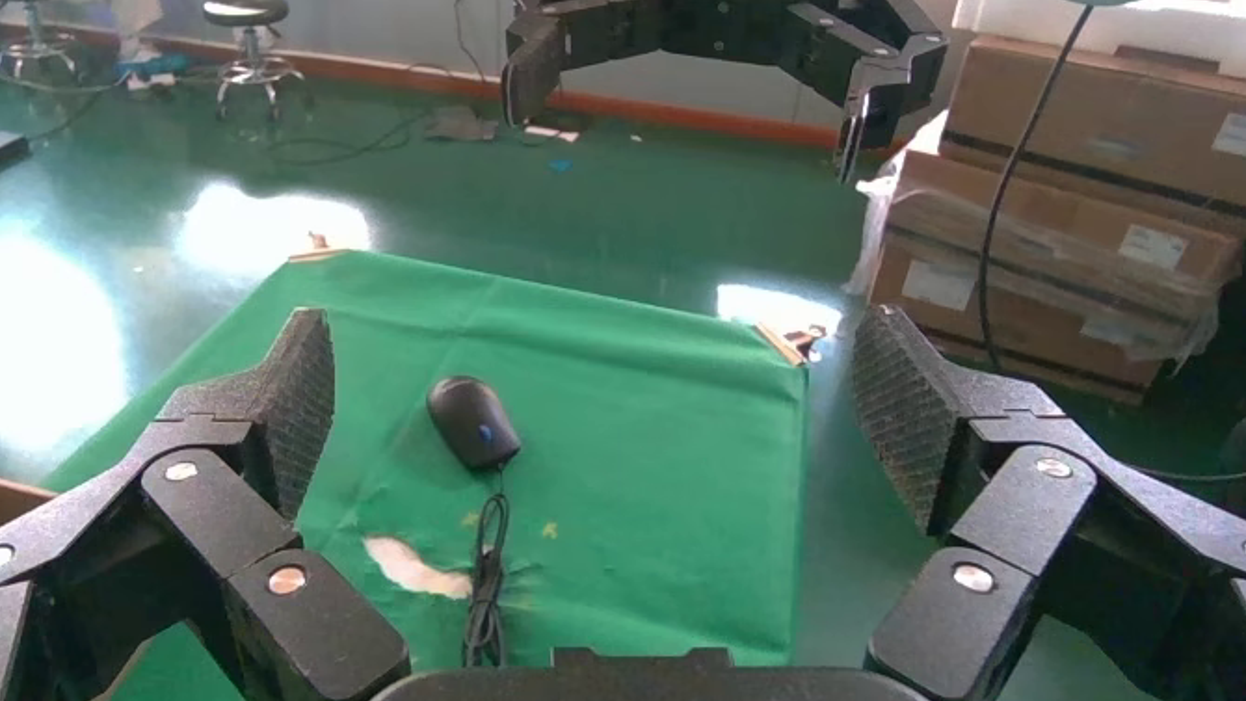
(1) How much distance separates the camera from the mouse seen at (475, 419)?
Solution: Around 70.1 cm.
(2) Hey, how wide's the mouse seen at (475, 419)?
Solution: 6.0 cm or so.
